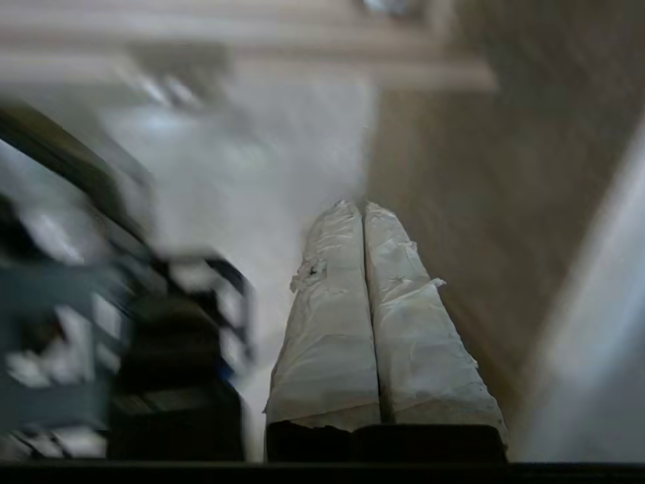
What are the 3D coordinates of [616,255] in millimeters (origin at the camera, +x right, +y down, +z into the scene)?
(307, 14, 450)

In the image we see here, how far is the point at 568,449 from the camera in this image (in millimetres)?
623

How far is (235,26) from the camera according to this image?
0.510 metres

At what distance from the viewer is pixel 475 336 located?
2.180 feet

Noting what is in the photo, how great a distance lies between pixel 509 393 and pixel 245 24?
592mm

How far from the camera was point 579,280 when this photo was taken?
1.535ft

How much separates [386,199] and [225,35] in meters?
0.489

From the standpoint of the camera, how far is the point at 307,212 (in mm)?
976

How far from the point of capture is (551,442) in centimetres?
61.3

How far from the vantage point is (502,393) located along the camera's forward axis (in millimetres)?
613

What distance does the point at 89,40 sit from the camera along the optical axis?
45.4 cm

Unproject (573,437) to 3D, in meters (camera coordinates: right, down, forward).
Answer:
(0.356, 0.277, 0.610)

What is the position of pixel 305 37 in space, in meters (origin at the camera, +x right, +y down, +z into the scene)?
(-0.021, -0.248, 0.526)

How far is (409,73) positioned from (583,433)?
0.546 meters

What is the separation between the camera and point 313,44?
501mm
